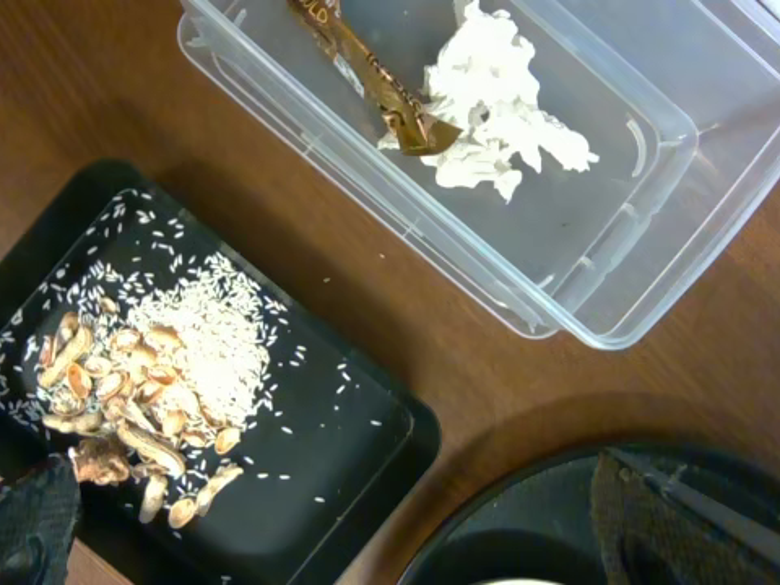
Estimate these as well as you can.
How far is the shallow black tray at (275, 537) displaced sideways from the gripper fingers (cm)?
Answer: Estimate: 4.2cm left.
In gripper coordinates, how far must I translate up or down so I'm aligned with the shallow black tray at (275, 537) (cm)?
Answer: The gripper should go 22.1cm down.
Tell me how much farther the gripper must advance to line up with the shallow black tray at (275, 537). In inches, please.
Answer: Estimated 6.6in.
